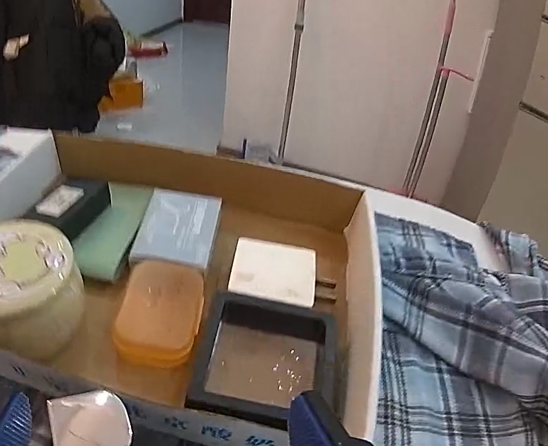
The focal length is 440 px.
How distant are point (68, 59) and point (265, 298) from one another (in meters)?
1.303

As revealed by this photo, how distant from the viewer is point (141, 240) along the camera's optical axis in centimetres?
25.0

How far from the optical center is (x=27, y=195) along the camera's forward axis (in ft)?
0.892

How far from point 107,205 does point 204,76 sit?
2626mm

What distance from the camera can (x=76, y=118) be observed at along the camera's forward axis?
1395 millimetres

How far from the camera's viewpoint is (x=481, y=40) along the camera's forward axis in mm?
1325

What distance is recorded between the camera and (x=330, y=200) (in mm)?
304

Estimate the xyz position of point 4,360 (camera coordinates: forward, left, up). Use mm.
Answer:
(160, 118, -61)

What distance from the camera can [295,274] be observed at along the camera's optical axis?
9.76 inches

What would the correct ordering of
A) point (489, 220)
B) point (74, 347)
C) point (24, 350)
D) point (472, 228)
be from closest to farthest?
point (24, 350) → point (74, 347) → point (472, 228) → point (489, 220)

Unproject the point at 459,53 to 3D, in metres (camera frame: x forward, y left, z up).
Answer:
(1.377, -0.693, 0.603)

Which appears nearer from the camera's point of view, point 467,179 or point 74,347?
point 74,347

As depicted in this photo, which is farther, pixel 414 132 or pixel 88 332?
pixel 414 132

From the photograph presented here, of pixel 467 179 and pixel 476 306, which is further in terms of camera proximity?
pixel 467 179

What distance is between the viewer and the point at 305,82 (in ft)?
5.192

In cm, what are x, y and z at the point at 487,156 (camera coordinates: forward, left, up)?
(122.1, -66.9, 21.7)

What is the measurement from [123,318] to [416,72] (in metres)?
1.516

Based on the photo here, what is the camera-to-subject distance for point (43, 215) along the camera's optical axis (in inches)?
9.47

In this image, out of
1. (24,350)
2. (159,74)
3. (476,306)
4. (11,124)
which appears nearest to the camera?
(24,350)

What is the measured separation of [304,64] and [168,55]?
184.7 cm

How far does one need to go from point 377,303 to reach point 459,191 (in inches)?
55.13

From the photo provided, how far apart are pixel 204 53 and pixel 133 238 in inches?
126.00

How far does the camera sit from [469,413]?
0.224 metres
